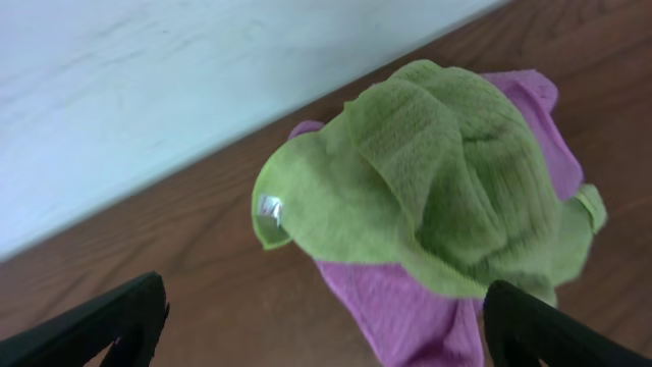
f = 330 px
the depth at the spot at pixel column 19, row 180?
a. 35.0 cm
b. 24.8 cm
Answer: a
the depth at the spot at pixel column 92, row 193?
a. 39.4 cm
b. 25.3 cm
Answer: a
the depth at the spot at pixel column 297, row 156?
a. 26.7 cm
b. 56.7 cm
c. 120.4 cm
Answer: a
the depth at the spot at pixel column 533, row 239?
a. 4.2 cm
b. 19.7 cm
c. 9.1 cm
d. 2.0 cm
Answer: b
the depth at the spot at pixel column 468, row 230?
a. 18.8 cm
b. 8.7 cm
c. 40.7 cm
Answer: a
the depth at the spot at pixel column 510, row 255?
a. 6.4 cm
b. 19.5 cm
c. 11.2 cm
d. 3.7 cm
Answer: b
